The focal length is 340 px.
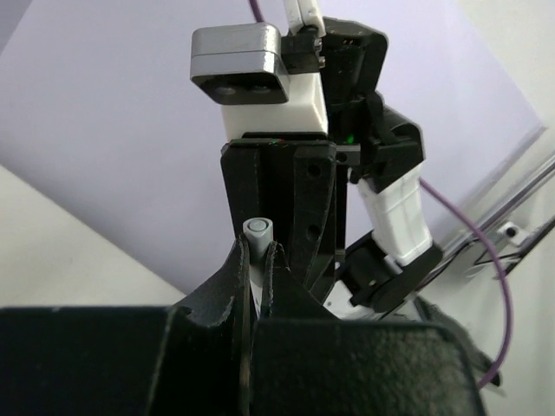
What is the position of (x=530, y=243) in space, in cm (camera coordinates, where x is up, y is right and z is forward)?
(-6.5, 48.5, 64.1)

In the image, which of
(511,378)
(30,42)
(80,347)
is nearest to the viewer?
(80,347)

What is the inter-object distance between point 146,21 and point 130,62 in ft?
0.282

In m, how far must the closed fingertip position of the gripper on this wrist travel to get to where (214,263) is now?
0.707

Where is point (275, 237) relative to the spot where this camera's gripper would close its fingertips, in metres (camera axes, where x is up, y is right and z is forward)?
(0.001, 0.005, 0.062)

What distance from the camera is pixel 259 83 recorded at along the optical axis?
159 millimetres

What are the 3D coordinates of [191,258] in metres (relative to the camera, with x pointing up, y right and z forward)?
(-0.118, -0.207, 0.825)

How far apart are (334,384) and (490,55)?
3.015 ft

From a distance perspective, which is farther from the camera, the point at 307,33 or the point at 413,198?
the point at 413,198

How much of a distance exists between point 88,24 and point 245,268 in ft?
2.494

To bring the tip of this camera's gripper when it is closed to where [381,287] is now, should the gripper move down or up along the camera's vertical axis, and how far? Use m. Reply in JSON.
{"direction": "down", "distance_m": 0.089}

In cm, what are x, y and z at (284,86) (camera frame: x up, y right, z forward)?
(6.0, 0.4, 16.5)

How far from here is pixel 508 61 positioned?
755mm

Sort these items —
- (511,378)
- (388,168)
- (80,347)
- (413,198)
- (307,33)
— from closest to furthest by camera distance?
(80,347) < (307,33) < (388,168) < (413,198) < (511,378)

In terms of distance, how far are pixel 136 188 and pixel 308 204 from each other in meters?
0.675

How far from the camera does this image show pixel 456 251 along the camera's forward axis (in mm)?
807

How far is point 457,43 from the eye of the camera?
0.724m

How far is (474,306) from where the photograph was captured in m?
1.009

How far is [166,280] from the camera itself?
0.839 metres

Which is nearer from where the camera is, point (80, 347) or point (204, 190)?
point (80, 347)

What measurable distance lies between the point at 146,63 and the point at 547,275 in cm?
120.5

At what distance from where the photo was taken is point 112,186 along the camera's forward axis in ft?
2.497

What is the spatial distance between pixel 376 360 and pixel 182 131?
2.473 feet

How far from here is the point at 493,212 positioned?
788mm

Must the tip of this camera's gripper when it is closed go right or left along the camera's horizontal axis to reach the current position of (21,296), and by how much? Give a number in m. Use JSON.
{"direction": "left", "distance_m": 0.381}

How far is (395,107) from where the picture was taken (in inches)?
29.75

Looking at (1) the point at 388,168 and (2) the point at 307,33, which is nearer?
(2) the point at 307,33
